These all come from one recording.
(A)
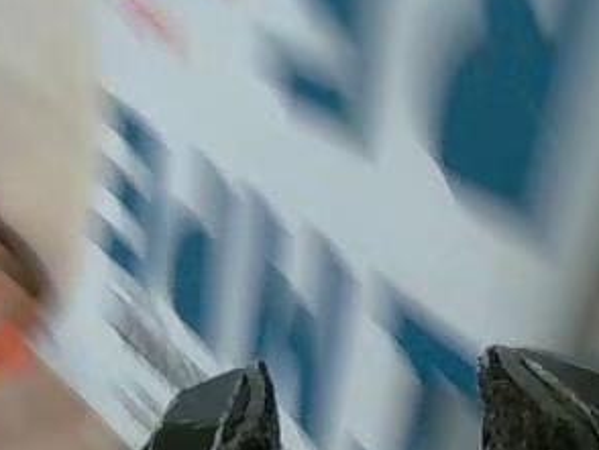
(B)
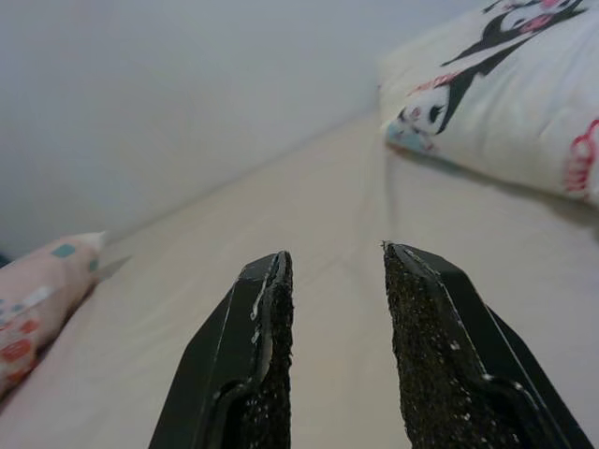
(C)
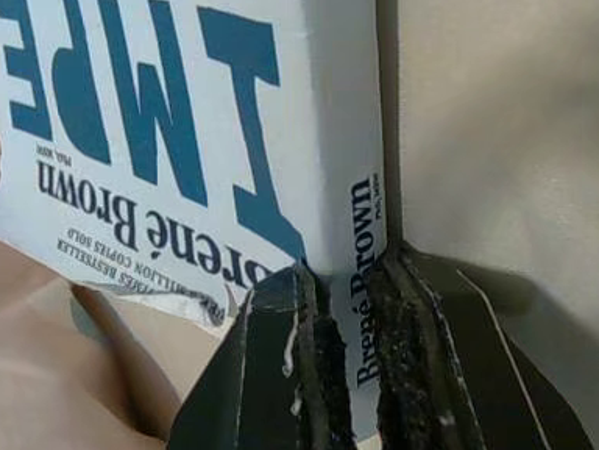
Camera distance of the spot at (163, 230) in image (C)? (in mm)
137 millimetres
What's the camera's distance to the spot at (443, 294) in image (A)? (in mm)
117 millimetres
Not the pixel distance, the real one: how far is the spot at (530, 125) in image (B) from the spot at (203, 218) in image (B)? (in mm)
712 millimetres
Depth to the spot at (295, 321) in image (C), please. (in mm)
80 millimetres
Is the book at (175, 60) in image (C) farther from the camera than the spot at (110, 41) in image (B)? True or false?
false
